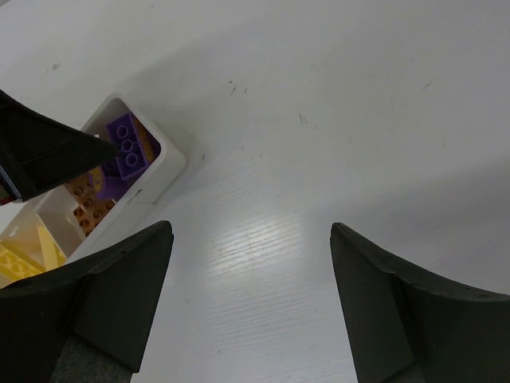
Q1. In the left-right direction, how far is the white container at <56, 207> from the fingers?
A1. 0.240 m to the left, approximately.

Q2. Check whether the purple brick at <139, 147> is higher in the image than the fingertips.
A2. Yes.

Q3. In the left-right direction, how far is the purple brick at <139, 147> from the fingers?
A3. 0.119 m to the left, approximately.

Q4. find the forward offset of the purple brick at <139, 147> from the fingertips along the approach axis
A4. Something like 0.152 m.

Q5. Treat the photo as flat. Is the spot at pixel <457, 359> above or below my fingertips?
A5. The spot at pixel <457, 359> appears below the fingertips in the photo.

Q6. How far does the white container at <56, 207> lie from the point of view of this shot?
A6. 0.368 m from the camera.

